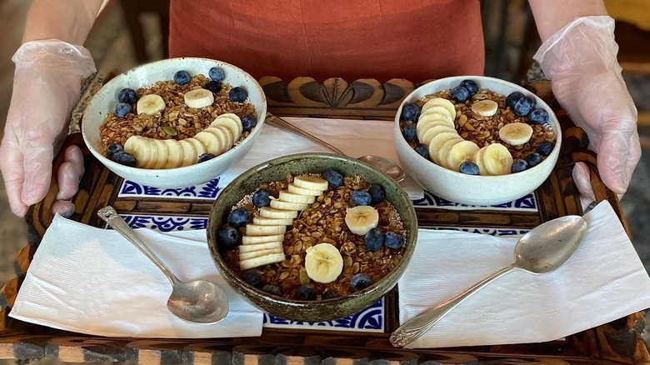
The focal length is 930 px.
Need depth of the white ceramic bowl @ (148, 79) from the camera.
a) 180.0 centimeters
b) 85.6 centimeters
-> b) 85.6 centimeters
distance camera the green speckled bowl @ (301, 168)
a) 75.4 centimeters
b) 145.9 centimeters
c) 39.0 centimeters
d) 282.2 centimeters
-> a) 75.4 centimeters
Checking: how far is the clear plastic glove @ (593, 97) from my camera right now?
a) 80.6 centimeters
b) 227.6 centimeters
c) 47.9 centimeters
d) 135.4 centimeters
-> a) 80.6 centimeters
